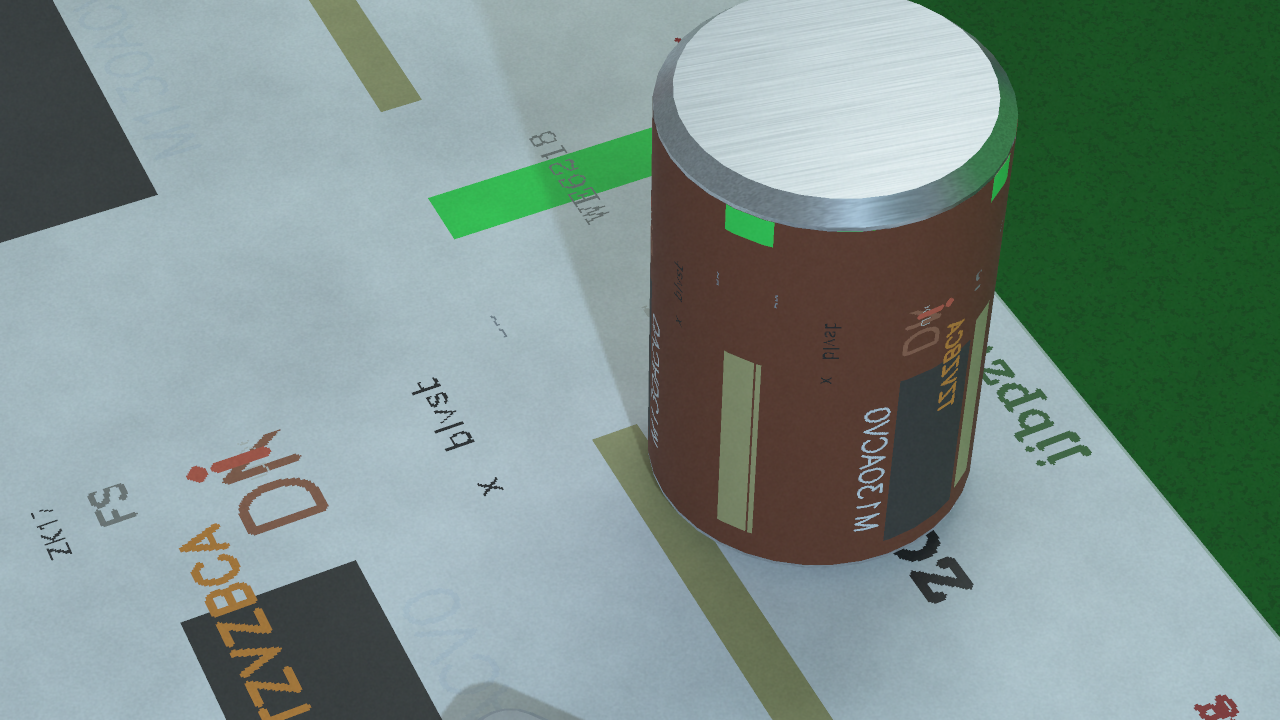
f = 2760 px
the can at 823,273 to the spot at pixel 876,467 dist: 6.0 cm
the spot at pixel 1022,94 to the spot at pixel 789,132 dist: 159.8 cm
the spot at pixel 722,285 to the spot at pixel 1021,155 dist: 154.0 cm
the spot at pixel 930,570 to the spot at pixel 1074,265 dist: 139.9 cm
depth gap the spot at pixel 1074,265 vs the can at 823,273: 144.1 cm
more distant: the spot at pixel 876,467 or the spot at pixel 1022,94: the spot at pixel 1022,94
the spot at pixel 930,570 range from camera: 61.2 cm
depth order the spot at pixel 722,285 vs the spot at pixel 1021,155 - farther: the spot at pixel 1021,155
